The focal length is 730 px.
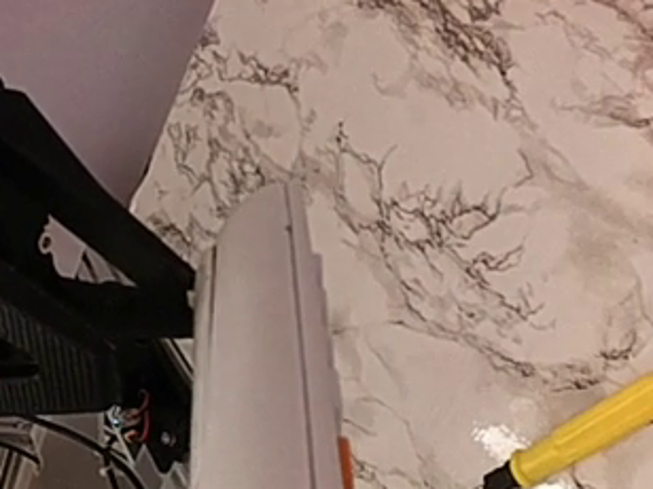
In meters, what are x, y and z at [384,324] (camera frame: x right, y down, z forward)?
(0.033, 0.045, 0.413)

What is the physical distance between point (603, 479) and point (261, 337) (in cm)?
24.2

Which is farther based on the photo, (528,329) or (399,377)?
(399,377)

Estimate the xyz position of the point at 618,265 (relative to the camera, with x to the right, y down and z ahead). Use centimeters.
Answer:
(12.9, 0.9, 30.8)

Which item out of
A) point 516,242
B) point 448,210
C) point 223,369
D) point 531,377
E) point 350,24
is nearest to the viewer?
point 223,369

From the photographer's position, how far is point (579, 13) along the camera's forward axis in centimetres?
34.1

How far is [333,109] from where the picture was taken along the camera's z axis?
18.92 inches

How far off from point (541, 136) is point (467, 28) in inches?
3.45

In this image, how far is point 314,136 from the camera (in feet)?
1.620

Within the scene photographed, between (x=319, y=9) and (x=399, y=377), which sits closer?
(x=399, y=377)

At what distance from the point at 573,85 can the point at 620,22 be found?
39mm

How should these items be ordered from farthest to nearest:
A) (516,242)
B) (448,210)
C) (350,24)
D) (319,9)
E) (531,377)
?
(319,9)
(350,24)
(448,210)
(516,242)
(531,377)

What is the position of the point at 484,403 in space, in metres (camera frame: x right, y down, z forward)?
(0.079, 0.077, 0.350)

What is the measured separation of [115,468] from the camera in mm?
630

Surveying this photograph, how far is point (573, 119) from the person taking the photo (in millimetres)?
337

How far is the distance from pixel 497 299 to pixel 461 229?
45mm

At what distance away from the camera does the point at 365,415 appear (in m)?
0.412

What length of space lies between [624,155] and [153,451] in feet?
1.423

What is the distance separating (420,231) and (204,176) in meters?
0.252

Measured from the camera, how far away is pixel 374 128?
0.448m

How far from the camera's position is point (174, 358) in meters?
0.583

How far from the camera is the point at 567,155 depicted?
338 millimetres

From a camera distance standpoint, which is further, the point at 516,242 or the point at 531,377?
the point at 516,242
